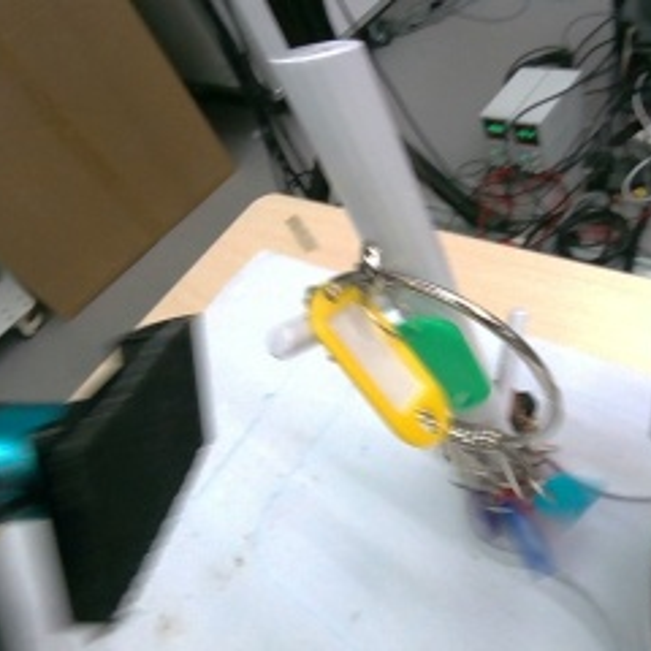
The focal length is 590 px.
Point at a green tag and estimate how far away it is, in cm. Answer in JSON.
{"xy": [448, 356], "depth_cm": 15.1}
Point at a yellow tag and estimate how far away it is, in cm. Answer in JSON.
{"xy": [381, 359], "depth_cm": 14.4}
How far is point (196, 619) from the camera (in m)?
0.340
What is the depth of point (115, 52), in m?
1.559
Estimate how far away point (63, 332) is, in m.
1.702
